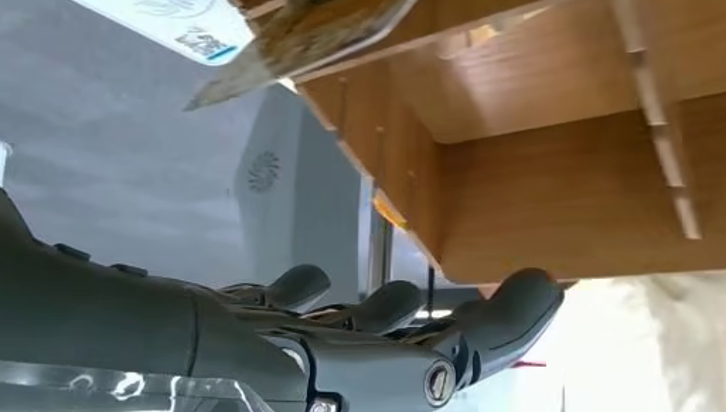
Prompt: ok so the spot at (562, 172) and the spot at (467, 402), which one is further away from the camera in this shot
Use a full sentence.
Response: Comparing the spot at (562, 172) with the spot at (467, 402), the object at greater depth is the spot at (467, 402).

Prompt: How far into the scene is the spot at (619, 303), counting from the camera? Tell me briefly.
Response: The camera depth at the spot at (619, 303) is 618 millimetres.

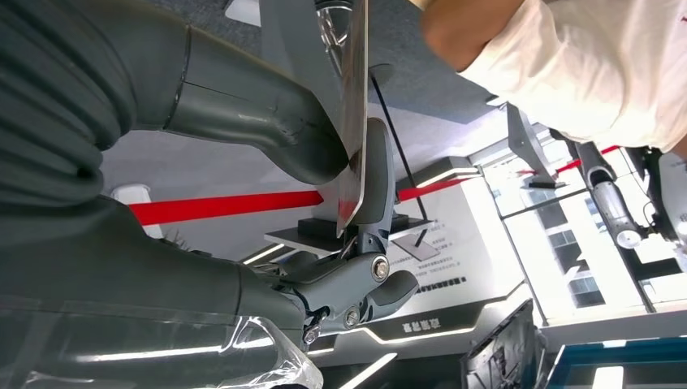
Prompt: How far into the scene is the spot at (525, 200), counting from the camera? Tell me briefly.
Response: The camera depth at the spot at (525, 200) is 5343 millimetres.

